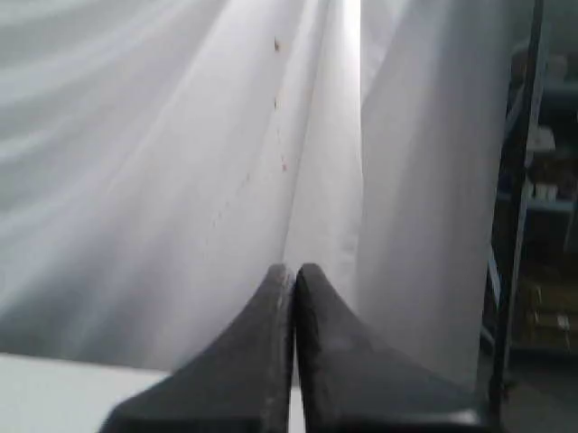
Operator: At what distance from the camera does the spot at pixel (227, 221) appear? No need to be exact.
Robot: roughly 95cm
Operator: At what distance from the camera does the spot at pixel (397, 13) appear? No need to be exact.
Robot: roughly 101cm
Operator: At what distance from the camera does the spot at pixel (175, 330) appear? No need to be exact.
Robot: roughly 94cm
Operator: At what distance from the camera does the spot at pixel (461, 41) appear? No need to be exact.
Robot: roughly 99cm
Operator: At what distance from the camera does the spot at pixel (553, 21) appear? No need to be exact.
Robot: roughly 104cm
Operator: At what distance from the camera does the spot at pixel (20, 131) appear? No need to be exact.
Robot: roughly 86cm
